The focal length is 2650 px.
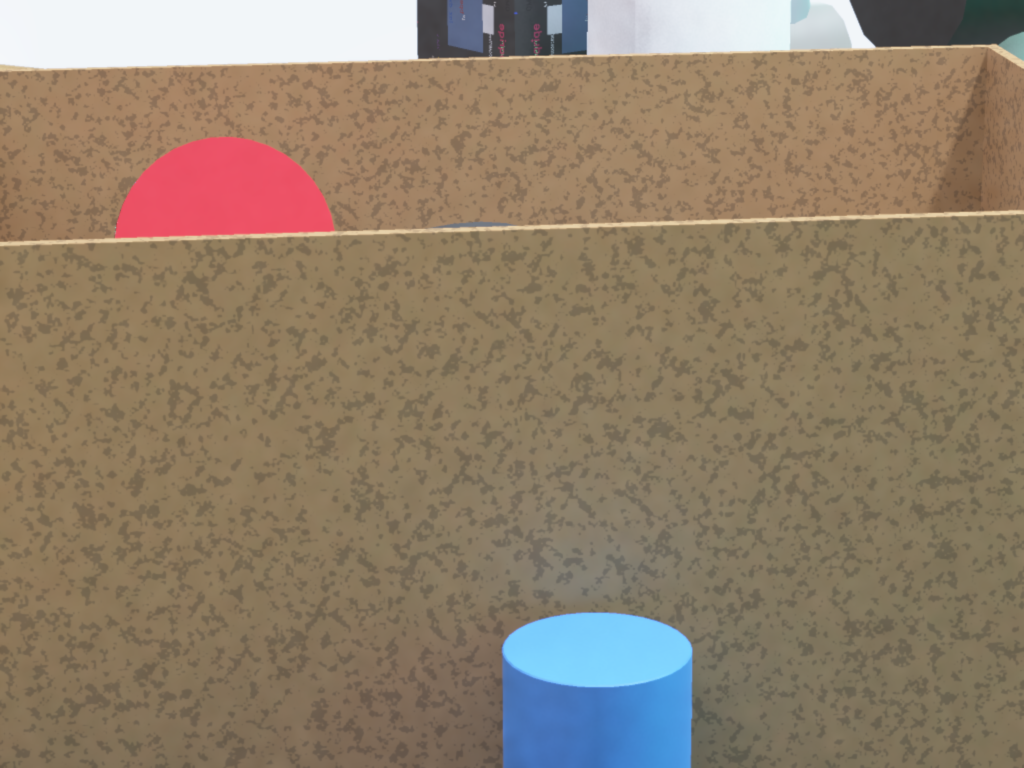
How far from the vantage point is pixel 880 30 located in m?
1.198

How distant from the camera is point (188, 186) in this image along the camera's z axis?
730 millimetres

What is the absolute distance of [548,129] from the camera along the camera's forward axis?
948mm

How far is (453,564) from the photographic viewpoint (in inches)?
28.30

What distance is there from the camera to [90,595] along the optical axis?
711 mm

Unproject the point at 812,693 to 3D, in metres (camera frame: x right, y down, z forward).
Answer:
(0.084, 0.087, 0.741)

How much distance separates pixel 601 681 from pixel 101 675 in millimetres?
140

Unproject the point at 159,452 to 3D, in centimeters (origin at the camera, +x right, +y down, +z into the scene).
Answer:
(-9.3, 1.8, 70.1)

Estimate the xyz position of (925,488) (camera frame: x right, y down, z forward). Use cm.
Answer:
(11.3, 2.9, 72.6)

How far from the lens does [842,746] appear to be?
2.450 ft

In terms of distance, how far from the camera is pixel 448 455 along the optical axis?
710 millimetres

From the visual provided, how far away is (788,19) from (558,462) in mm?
326

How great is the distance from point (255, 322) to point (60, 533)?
78 mm

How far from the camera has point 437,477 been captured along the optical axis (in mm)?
711

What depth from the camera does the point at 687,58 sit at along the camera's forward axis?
3.102 feet

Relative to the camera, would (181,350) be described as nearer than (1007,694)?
Yes

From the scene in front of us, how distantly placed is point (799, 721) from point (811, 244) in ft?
0.452

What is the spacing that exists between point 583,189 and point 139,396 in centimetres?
29.7

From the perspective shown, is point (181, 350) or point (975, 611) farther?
point (975, 611)

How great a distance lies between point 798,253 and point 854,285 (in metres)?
0.018
